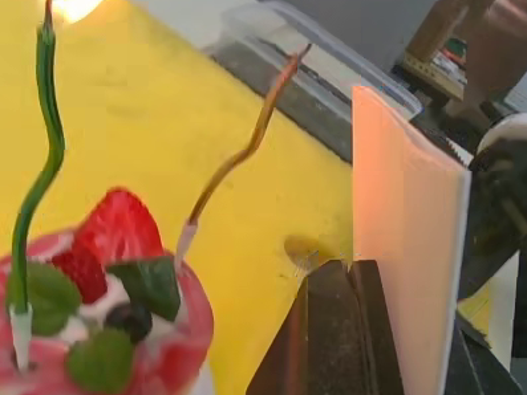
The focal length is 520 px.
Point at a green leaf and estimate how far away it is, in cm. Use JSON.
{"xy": [98, 363], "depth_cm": 16.6}
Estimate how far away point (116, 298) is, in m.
0.177
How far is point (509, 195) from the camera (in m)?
0.232
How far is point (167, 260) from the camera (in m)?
0.190
